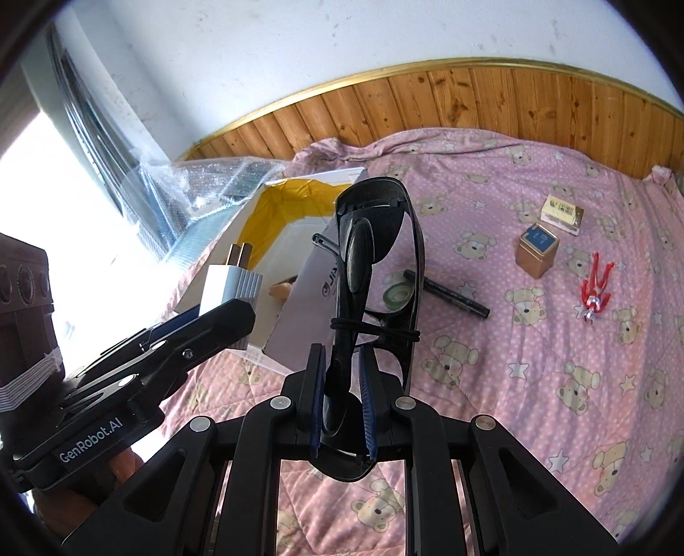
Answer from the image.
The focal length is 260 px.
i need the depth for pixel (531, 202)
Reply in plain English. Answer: It's 36.2 cm away.
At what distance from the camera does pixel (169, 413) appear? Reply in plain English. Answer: Maybe 38.4 cm.
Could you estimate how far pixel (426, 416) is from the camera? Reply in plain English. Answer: 7.1 cm, roughly.
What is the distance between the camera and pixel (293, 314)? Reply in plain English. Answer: Its depth is about 27.4 cm.
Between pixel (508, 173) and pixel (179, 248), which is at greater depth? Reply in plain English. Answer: Pixel (179, 248) is farther.
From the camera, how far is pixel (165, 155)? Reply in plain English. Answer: It's 78.0 cm away.
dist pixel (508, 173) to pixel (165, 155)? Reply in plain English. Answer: It's about 111.5 cm.
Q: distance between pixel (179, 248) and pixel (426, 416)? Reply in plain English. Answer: My estimate is 99.1 cm.
